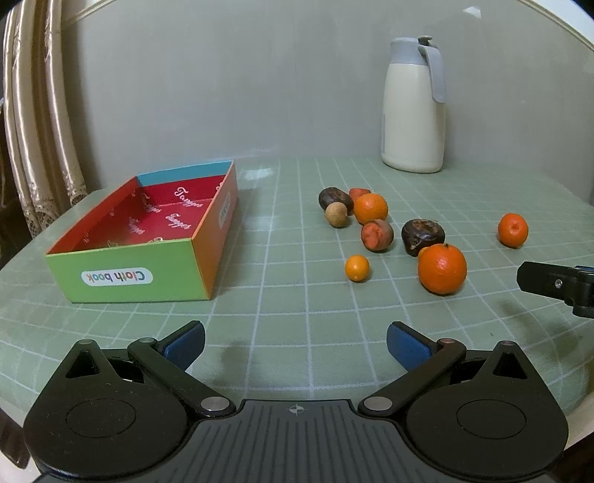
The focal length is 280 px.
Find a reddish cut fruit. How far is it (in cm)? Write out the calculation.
Pixel: (377, 235)
Opposite edges: (377, 219), (377, 252)
Span in the image = 252 - 219 = 33 px
Physical span ≈ 3.1 cm
Distance from the camera = focal length · physical span / span in the image = 280 · 3.1 / 33 = 26.3 cm
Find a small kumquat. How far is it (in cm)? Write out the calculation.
Pixel: (356, 268)
Opposite edges: (357, 254), (357, 282)
Span in the image = 282 - 254 = 28 px
Physical span ≈ 2.3 cm
Distance from the camera = focal length · physical span / span in the image = 280 · 2.3 / 28 = 23.0 cm
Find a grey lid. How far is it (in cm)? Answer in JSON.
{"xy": [405, 52], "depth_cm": 36.5}
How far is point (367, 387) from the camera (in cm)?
14.3
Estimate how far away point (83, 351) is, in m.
0.072
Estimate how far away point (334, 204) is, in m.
0.303
